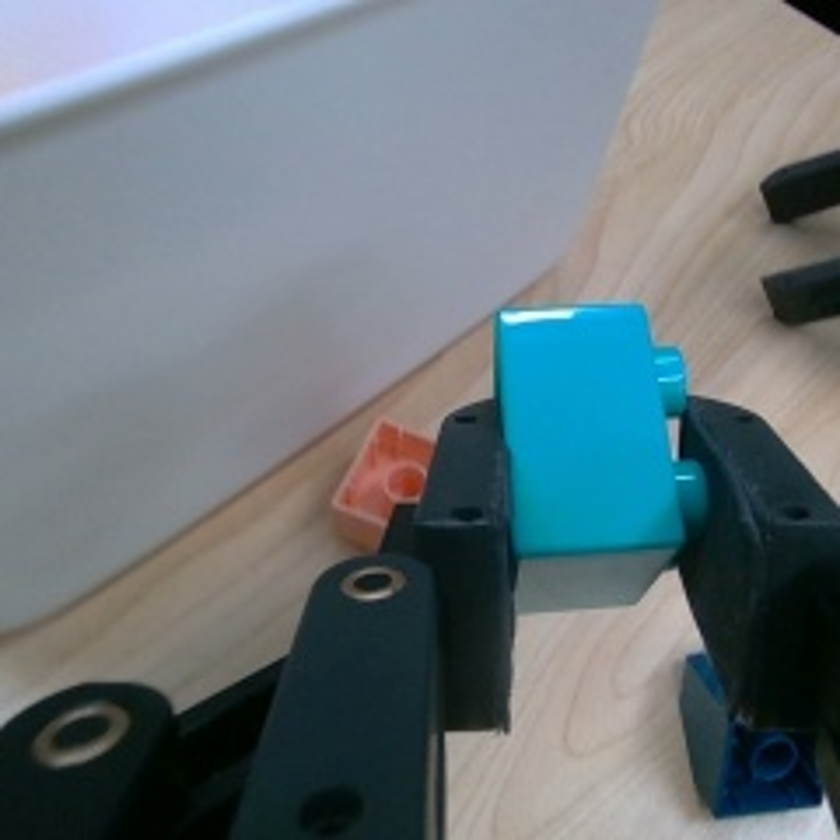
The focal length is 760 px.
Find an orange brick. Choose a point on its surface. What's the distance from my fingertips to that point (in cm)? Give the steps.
Where the fingertips would meet: at (587, 471), depth ≈ 11.4 cm
Orange brick: at (383, 484), depth ≈ 21.9 cm
Forward = object depth - fingertip depth = 21.9 - 11.4 = 10.5 cm
Right of the fingertips ≈ -5.0 cm
Down from the fingertips ≈ 1.1 cm
Total distance = sqrt(forward^2 + right^2 + down^2) = sqrt(10.5^2 + (-5.0)^2 + 1.1^2) = 11.7 cm
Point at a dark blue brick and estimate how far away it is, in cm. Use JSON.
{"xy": [740, 757], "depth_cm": 19.4}
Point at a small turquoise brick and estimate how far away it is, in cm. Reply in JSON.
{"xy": [575, 442], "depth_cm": 9.7}
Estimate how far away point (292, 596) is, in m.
0.21
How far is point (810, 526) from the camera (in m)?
0.07
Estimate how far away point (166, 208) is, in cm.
11.9
